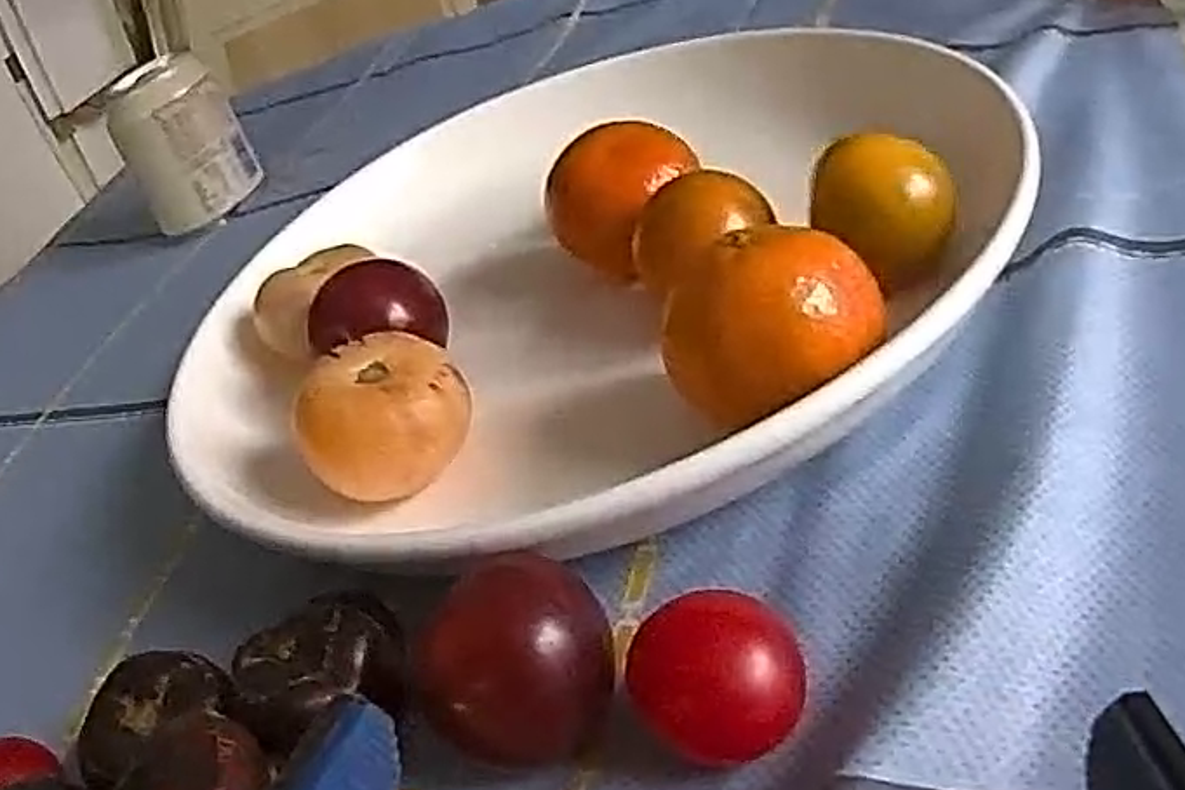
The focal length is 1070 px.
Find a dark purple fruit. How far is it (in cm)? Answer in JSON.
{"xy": [160, 682], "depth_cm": 21.9}
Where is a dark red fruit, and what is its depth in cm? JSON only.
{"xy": [517, 674], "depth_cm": 18.4}
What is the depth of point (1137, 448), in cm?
22.1
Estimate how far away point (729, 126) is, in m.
0.376
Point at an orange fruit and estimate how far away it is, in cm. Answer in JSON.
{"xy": [595, 195], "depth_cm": 29.7}
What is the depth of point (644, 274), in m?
0.283
